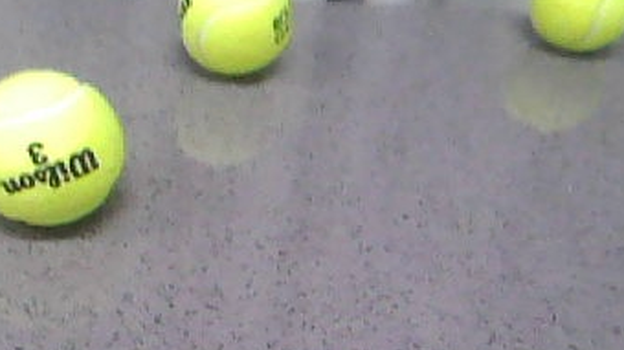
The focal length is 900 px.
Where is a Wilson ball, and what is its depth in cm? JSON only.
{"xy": [43, 138], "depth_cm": 37.5}
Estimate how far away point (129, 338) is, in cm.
36.1
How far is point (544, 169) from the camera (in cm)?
49.3
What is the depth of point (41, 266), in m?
0.39
